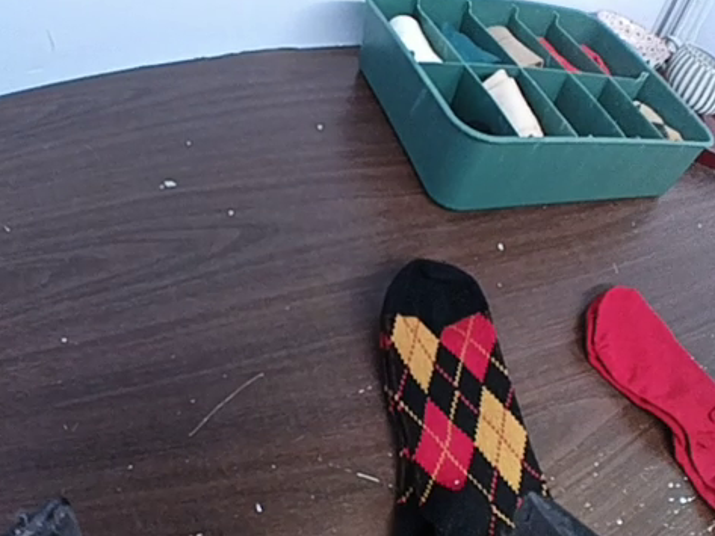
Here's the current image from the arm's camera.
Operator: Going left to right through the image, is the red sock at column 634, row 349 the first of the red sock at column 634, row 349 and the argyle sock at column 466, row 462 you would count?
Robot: No
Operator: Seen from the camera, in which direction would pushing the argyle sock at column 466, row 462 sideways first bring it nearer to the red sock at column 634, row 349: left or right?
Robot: Right
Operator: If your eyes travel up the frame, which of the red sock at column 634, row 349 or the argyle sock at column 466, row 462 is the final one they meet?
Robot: The red sock
